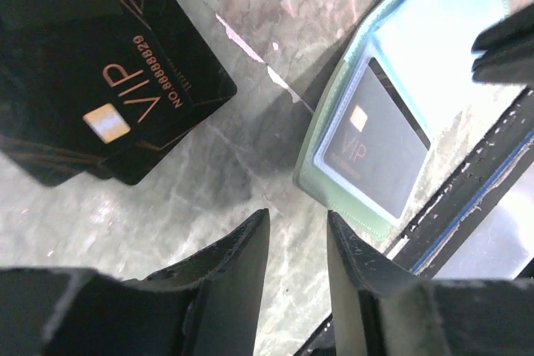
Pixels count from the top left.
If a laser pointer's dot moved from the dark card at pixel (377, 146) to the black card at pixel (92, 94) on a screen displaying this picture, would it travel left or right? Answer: left
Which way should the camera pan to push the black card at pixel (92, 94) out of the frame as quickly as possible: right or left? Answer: right
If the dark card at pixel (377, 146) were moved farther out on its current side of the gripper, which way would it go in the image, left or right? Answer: right
